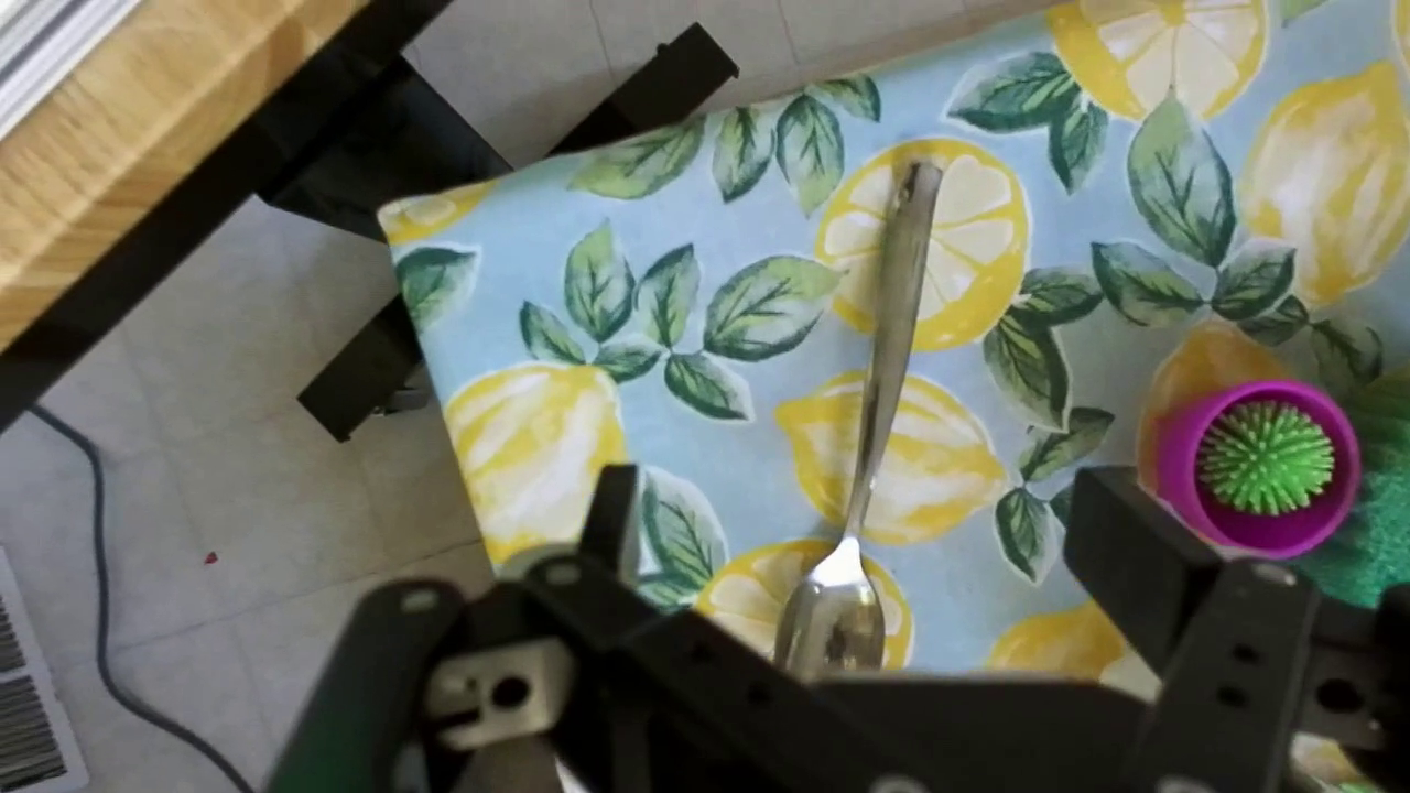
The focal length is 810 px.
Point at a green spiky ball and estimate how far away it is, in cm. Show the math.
Position in the image: (1266, 457)
Opposite edges: (1266, 402), (1266, 514)
Apparent size = 514 − 402 = 112 px
Real size ≈ 3.8 cm
Distance from the camera = focal length × real size / apparent size = 810 × 3.8 / 112 = 27.5 cm
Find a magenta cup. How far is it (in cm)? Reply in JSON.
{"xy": [1183, 473], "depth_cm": 26.8}
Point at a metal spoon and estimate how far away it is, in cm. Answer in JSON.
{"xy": [886, 376], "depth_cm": 29.0}
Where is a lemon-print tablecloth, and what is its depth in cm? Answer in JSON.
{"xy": [726, 440], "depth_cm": 29.5}
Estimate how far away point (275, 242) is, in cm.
102.0
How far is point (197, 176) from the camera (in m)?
0.33
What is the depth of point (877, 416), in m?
0.29
